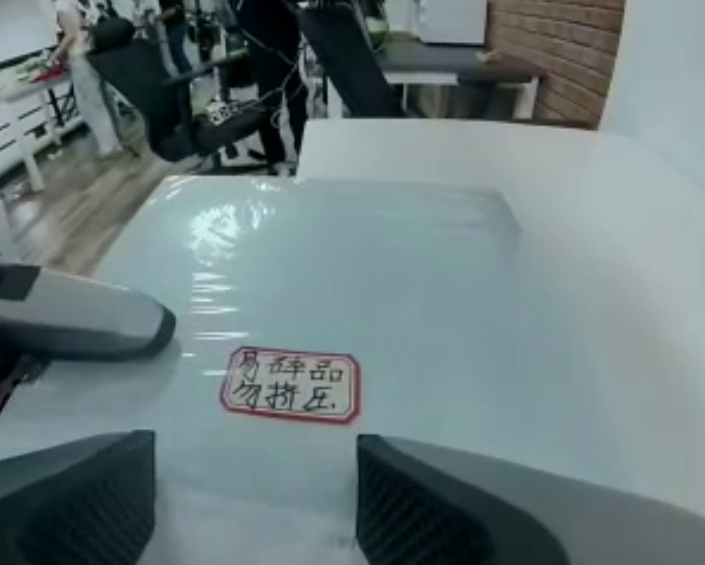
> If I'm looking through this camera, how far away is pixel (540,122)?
Pixel (540,122) appears at a camera distance of 703 millimeters.
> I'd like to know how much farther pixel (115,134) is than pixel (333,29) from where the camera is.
The additional distance from the camera to pixel (115,134), beyond pixel (333,29), is 1653 millimeters.
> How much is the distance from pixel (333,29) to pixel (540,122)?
The 3D distance between pixel (333,29) and pixel (540,122) comes to 553 millimeters.
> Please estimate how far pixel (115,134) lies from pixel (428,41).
Going straight from pixel (115,134) to pixel (428,41) covers 2574 millimeters.
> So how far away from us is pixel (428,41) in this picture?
The distance from the camera to pixel (428,41) comes out to 1590 millimeters.
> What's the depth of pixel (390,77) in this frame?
Along the camera's viewing axis, pixel (390,77) is 1174 millimeters out.
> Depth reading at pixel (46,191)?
In this image, the depth of pixel (46,191) is roughly 2146 millimeters.
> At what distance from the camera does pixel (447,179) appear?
Relative to the camera, pixel (447,179) sits at a depth of 413 millimeters.
